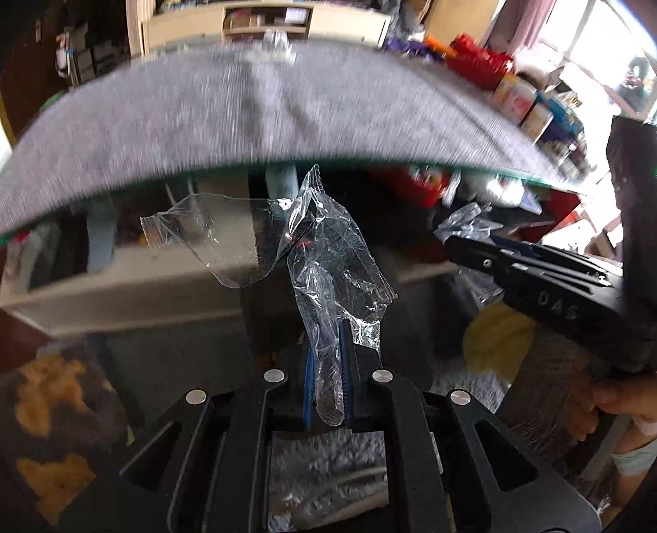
Weighing the spot at pixel x=400, y=125 against the spot at pixel x=496, y=255 for camera distance, the nearer is the spot at pixel x=496, y=255.
The depth of the spot at pixel x=527, y=268 is 9 cm.
Comparing the spot at pixel x=198, y=342 and the spot at pixel x=543, y=250, the more distant object is the spot at pixel x=198, y=342.
Measured from the camera, the spot at pixel x=320, y=224 is 13 cm away.
The estimated distance from the spot at pixel x=453, y=74 to the spot at pixel x=527, y=268 is 65 cm.
From the spot at pixel x=400, y=125 to the spot at pixel x=496, y=255 it is 17 cm.
The range from the camera to the spot at pixel x=453, y=74 is 45 cm.
The spot at pixel x=198, y=342 and the spot at pixel x=320, y=224 sit about 42 cm from each other.
